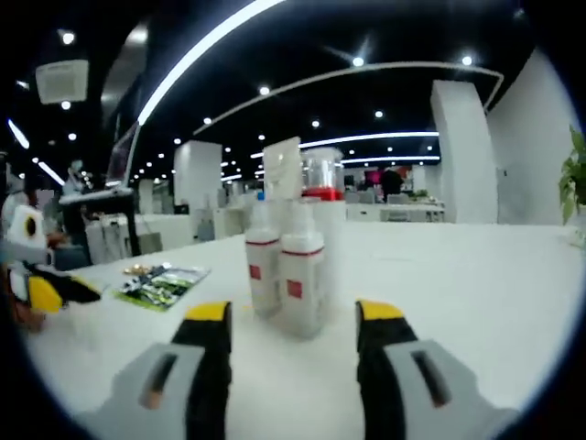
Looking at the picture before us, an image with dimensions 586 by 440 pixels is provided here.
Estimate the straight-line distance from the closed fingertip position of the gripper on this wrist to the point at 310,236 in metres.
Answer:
0.04

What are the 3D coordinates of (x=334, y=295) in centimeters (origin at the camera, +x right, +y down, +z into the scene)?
(4.0, 7.7, 17.8)

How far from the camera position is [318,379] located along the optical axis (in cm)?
10.1

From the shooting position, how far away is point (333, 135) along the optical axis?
4556 mm

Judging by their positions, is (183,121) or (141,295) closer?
(141,295)

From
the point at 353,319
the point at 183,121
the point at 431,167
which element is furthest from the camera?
the point at 431,167

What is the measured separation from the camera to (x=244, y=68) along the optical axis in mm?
2044

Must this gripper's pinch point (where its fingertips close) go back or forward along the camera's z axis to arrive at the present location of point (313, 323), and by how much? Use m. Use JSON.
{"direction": "forward", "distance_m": 0.021}

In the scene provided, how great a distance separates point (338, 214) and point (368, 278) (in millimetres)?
166

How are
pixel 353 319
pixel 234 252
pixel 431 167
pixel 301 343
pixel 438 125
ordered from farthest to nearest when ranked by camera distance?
pixel 431 167 → pixel 438 125 → pixel 234 252 → pixel 353 319 → pixel 301 343

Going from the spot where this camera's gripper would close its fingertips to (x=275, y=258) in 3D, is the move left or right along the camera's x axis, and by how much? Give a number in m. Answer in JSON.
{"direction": "left", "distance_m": 0.030}

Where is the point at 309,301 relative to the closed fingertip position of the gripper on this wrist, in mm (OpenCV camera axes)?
(0, 8, 11)

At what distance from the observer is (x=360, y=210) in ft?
7.20

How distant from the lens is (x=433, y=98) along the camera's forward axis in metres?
1.89

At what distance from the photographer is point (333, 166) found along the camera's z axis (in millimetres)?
169

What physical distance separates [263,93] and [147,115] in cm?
214.1

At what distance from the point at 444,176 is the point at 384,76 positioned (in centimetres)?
174.2

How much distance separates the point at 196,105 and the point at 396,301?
399.4 cm

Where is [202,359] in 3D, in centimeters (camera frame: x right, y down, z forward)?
(-3.5, 5.4, 5.3)

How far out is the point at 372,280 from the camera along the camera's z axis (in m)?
0.27

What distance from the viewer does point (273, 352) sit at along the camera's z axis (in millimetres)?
134

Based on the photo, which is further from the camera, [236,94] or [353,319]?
[236,94]

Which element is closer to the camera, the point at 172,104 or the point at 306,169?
the point at 306,169

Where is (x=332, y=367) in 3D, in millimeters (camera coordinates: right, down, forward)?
(29, 113, 112)

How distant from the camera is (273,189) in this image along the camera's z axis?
20.0 cm

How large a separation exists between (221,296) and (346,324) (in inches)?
6.59

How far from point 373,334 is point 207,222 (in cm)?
407.6
